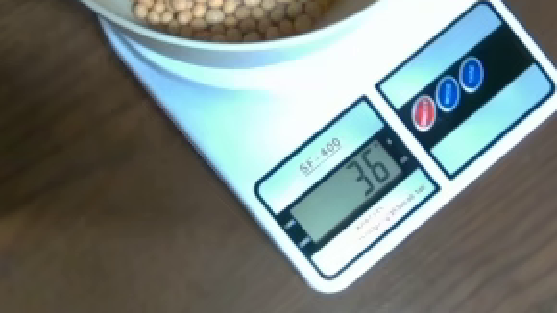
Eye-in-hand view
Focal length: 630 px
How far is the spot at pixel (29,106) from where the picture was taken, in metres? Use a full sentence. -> The spot at pixel (29,106) has a depth from the camera of 0.306 m.
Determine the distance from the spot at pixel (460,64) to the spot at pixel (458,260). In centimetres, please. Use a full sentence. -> The straight-line distance between the spot at pixel (460,64) and the spot at pixel (458,260) is 9.2 cm.
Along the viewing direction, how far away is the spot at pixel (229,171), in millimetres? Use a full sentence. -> From the viewpoint of this photo, the spot at pixel (229,171) is 284 mm away.
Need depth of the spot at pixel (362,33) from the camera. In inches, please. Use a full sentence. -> Looking through the camera, the spot at pixel (362,33) is about 11.9 in away.
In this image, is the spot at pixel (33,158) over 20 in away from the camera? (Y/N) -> N
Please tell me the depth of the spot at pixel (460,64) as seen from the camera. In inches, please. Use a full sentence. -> The spot at pixel (460,64) is at a depth of 12.1 in.
